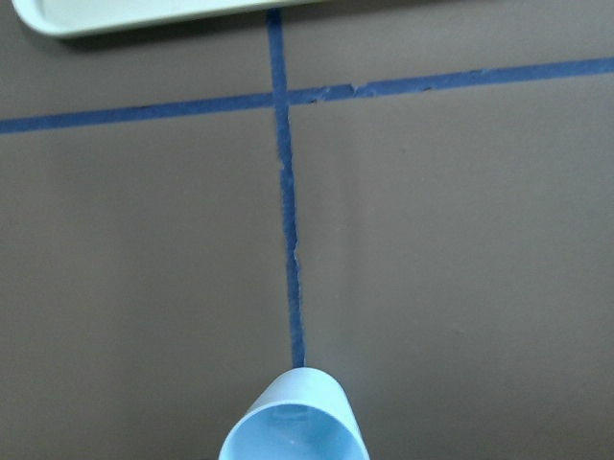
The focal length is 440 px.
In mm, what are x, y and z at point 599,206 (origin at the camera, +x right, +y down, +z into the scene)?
(189, -14, 288)

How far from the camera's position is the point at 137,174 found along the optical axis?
30.7 cm

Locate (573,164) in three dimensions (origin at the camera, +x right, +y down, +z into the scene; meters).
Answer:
(0.173, -0.042, 0.288)

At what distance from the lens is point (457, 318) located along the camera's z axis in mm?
295

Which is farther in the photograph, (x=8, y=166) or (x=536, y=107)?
(x=8, y=166)

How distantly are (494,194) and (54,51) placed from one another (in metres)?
0.317

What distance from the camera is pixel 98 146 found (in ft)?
1.010

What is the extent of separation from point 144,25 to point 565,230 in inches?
12.26

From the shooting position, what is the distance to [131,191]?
30.7 cm

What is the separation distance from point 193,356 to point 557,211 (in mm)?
263

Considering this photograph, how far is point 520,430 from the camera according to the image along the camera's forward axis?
0.294 metres

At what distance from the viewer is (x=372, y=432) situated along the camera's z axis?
30.0 centimetres

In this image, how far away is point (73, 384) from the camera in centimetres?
31.3

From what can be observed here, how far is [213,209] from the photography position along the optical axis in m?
0.304

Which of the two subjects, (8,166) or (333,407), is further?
(8,166)

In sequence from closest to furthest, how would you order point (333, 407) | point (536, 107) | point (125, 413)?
point (333, 407)
point (536, 107)
point (125, 413)

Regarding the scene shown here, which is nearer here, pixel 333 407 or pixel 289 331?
pixel 333 407

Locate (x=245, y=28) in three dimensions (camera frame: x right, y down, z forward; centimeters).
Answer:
(-4.3, -13.5, 29.9)

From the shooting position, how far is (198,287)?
12.04 inches

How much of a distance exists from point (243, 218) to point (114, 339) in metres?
0.125

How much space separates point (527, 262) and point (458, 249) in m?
0.045

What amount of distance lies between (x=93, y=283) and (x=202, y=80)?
16.0 centimetres

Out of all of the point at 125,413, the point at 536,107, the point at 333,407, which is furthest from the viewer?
the point at 125,413
